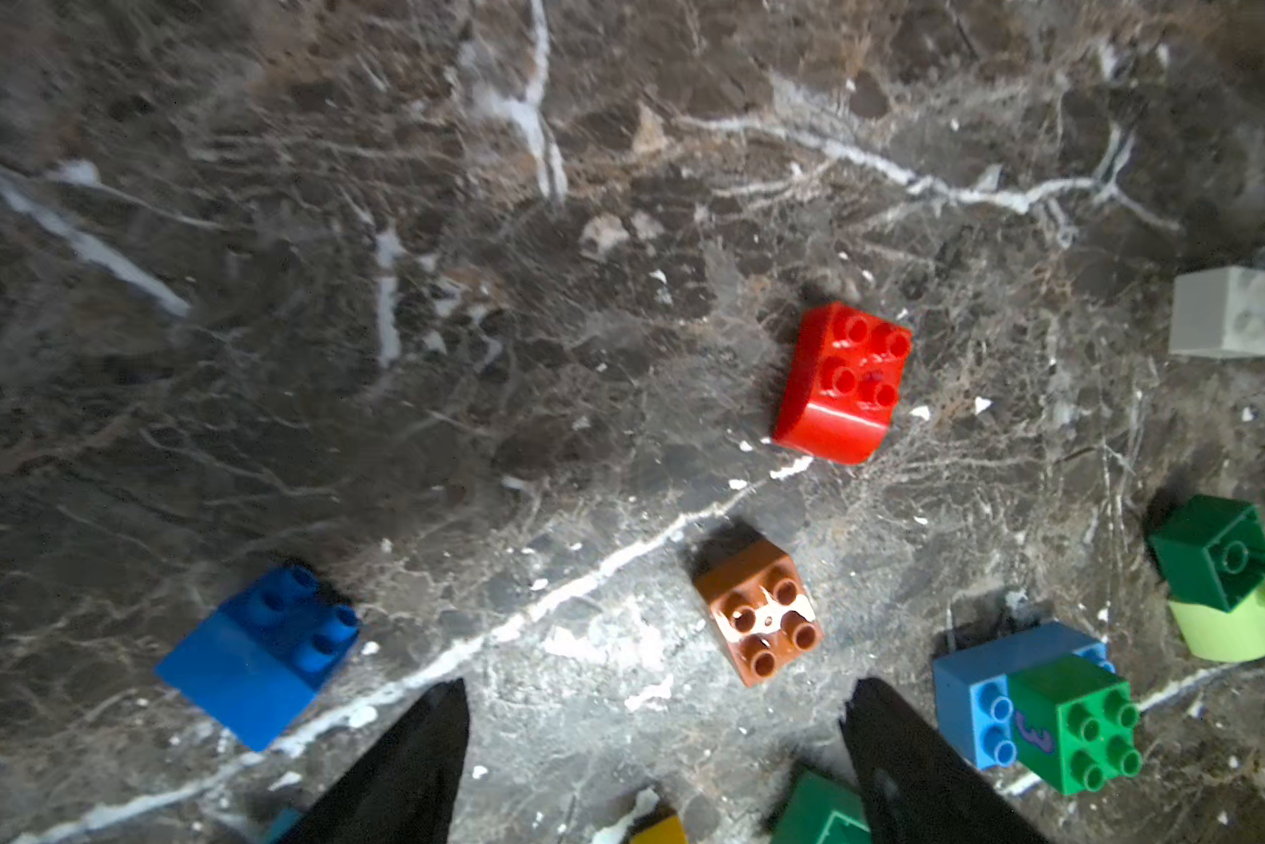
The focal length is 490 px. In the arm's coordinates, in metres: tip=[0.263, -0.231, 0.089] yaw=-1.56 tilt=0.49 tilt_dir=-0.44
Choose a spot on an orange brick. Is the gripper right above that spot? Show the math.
Orange brick: pixel (758, 609)
Where the gripper would land: (601, 571)
Gap right in the picture ~ 0.050 m
Gap up in the picture ~ -0.010 m
Picture right, in the arm's axes = (cos(yaw), sin(yaw)) = (cos(-1.56), sin(-1.56)) = (0.011, -1.000)
Picture up, in the arm's axes = (-sin(yaw), cos(yaw)) = (1.000, 0.011)
Move = gap right * picture right + gap up * picture up = 0.050 * (0.011, -1.000) + (-0.010) * (1.000, 0.011) = (-0.009, -0.050) m
Goal = tip + move = (0.263, -0.231) + (-0.009, -0.050) = (0.254, -0.281) m
Length of the move = sqrt((-0.009)**2 + (-0.050)**2) = 0.051 m
Lined up (within 0.02 m)? 0.051 >= 0.02, so no
